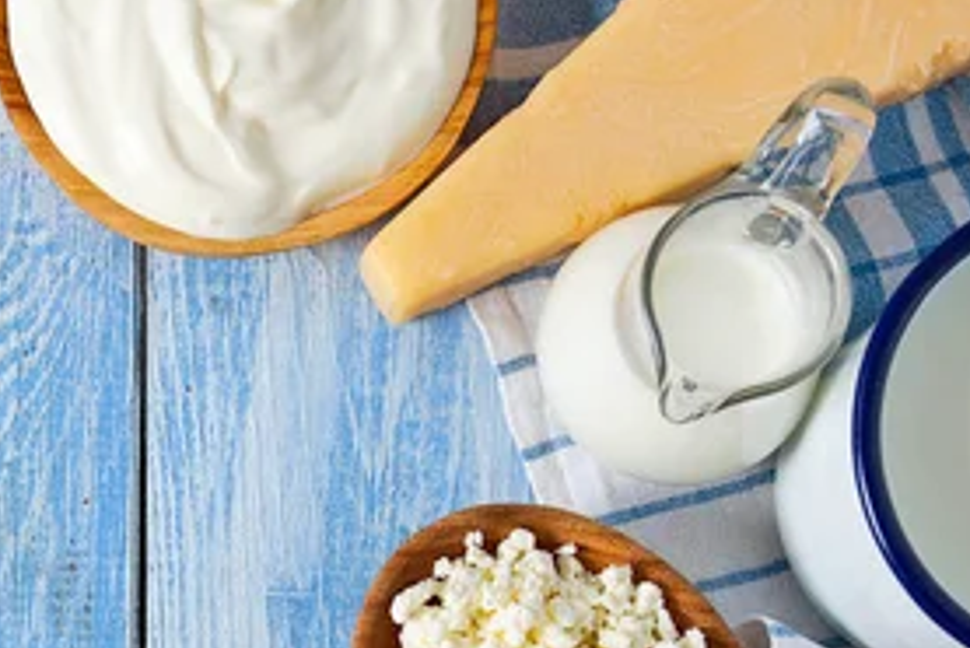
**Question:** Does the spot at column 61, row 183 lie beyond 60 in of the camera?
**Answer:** no

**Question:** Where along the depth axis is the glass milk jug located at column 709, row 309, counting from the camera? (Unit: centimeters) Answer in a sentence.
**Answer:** The distance between the lens and the glass milk jug located at column 709, row 309 is 56.1 cm.

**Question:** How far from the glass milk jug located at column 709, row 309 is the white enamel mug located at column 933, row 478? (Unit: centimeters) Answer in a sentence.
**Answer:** The actual distance between the white enamel mug located at column 933, row 478 and the glass milk jug located at column 709, row 309 is close to 5.1 cm.

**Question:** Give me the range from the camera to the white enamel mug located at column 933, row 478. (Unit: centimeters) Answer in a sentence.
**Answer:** In camera coordinates, the white enamel mug located at column 933, row 478 has a depth of 55.5 cm.

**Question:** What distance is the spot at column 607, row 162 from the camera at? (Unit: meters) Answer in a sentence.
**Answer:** From the viewpoint of this photo, the spot at column 607, row 162 is 0.600 m away.

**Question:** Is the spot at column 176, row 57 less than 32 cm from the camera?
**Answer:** no

